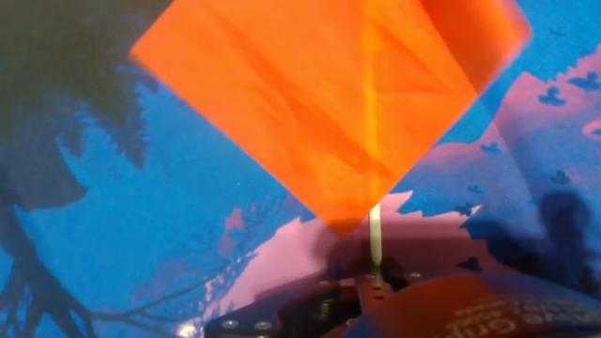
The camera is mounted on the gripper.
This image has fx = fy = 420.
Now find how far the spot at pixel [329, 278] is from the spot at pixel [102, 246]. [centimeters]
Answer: Taking depth into account, the spot at pixel [102, 246] and the spot at pixel [329, 278] are 11.2 cm apart.
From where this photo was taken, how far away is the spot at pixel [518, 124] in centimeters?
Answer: Measured from the camera, the spot at pixel [518, 124] is 21.2 cm away.
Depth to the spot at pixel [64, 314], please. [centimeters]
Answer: The depth of the spot at pixel [64, 314] is 20.8 cm.
